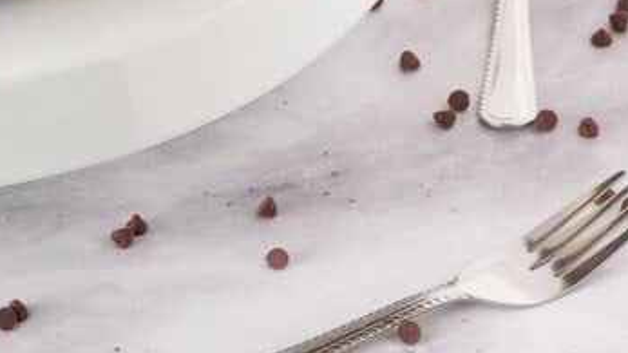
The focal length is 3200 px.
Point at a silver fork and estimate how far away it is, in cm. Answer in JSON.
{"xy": [478, 281], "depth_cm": 93.9}
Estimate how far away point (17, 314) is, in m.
0.93
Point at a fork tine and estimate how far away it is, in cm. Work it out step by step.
Location: (569, 210)
Edge pixels: (525, 243), (623, 171)
Apparent span = sqrt((623 - 525)^2 + (243 - 171)^2) = 122 px
Physical span ≈ 3.6 cm
Depth = focal length * physical span / apparent span = 3200 * 3.6 / 122 = 94.4 cm
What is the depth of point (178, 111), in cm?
89.4
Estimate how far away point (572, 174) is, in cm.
98.2
